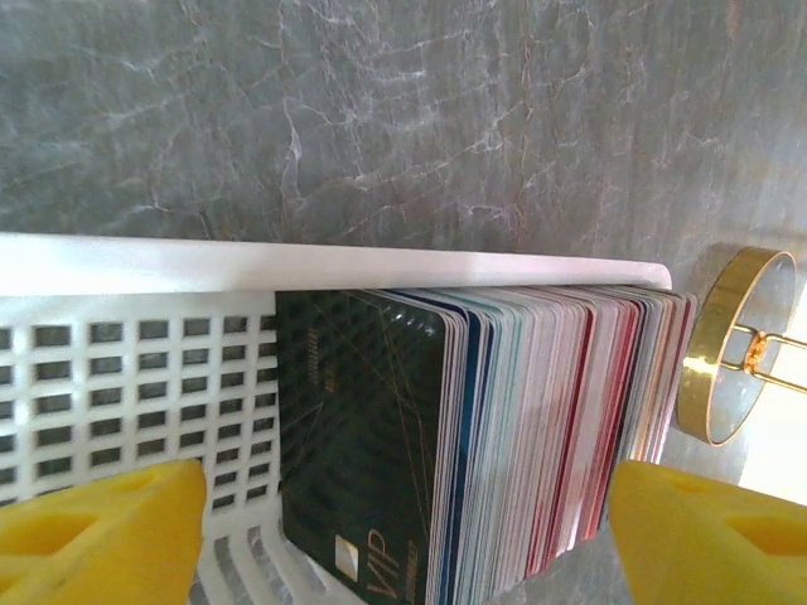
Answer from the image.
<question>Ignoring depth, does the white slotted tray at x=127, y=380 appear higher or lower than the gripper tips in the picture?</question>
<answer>Higher</answer>
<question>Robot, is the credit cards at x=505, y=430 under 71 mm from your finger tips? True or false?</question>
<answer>True</answer>
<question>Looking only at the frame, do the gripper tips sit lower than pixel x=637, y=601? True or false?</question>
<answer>False</answer>
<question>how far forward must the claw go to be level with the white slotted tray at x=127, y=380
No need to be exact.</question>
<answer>2 cm</answer>
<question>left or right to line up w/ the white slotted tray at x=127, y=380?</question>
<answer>Left</answer>
